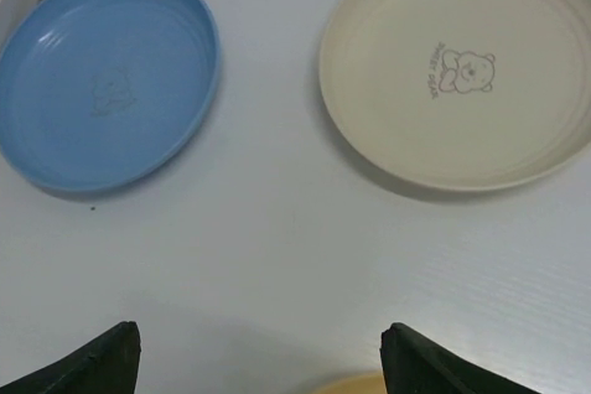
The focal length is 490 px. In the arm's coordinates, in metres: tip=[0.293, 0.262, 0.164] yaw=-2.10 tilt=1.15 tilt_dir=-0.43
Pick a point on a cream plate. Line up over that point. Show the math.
Cream plate: at (472, 73)
Spot straight below the gripper: (324, 368)
Error right in the picture ≈ 0.113 m
Error up in the picture ≈ 0.199 m
Picture right, in the arm's axes = (cos(yaw), sin(yaw)) = (cos(-2.10), sin(-2.10)) = (-0.505, -0.863)
Picture up, in the arm's axes = (-sin(yaw), cos(yaw)) = (0.863, -0.505)
Move = error right × picture right + error up × picture up = 0.113 × (-0.505, -0.863) + 0.199 × (0.863, -0.505) = (0.115, -0.198) m
New position = tip + move = (0.293, 0.262) + (0.115, -0.198) = (0.408, 0.064) m
Length of the move = √(0.115² + (-0.198)²) = 0.229 m
Already lined up (within 0.02 m)? 0.229 ≥ 0.02, so no
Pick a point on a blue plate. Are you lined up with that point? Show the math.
Blue plate: at (105, 77)
Spot straight below the gripper: (324, 368)
Error right in the picture ≈ -0.171 m
Error up in the picture ≈ 0.242 m
Picture right, in the arm's axes = (cos(yaw), sin(yaw)) = (cos(-2.10), sin(-2.10)) = (-0.505, -0.863)
Picture up, in the arm's axes = (-sin(yaw), cos(yaw)) = (0.863, -0.505)
Move = error right × picture right + error up × picture up = -0.171 × (-0.505, -0.863) + 0.242 × (0.863, -0.505) = (0.295, 0.025) m
New position = tip + move = (0.293, 0.262) + (0.295, 0.025) = (0.588, 0.287) m
Length of the move = √(0.295² + 0.025²) = 0.296 m
Lined up (within 0.02 m)? 0.296 ≥ 0.02, so no
